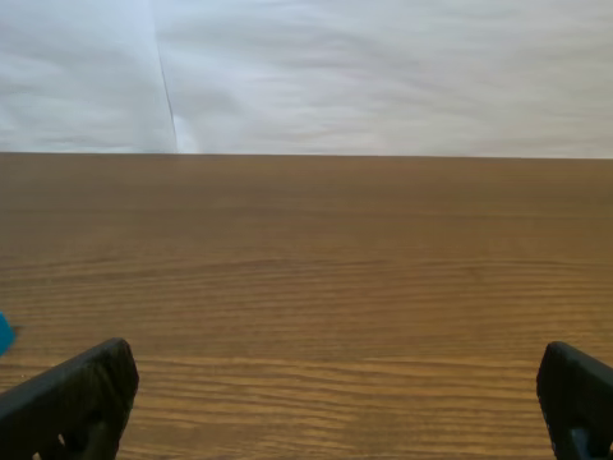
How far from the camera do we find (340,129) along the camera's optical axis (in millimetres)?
615

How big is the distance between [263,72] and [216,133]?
11.8 cm

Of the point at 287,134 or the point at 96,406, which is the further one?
the point at 287,134

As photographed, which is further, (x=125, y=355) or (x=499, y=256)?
(x=499, y=256)

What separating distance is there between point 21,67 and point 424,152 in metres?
0.581

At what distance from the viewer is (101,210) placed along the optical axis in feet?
1.682

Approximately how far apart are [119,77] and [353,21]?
329mm

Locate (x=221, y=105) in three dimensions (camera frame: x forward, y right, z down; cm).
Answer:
(60.8, -12.0, -17.8)

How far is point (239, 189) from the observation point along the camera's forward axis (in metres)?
0.550

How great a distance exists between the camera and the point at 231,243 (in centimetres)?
44.6

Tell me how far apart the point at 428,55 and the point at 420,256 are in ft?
0.962

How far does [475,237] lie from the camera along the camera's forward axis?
1.461ft

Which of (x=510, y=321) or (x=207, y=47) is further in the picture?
(x=207, y=47)

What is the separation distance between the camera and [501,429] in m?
0.258

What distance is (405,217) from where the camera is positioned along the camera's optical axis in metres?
0.483

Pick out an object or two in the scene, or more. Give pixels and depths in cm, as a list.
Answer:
- white wall (441, 77): 56.2 cm

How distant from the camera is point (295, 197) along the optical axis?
20.88 inches

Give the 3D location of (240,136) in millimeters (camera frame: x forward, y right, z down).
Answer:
(633, -97, -140)
